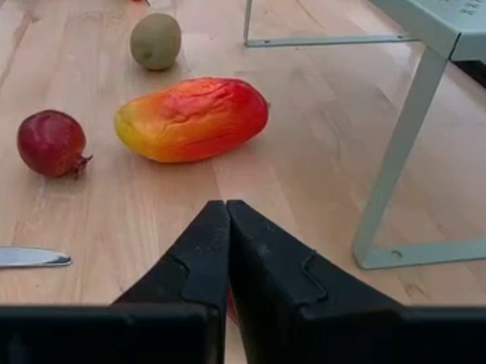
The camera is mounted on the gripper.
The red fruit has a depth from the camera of 0.301 meters.
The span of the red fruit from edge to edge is 0.047 meters.
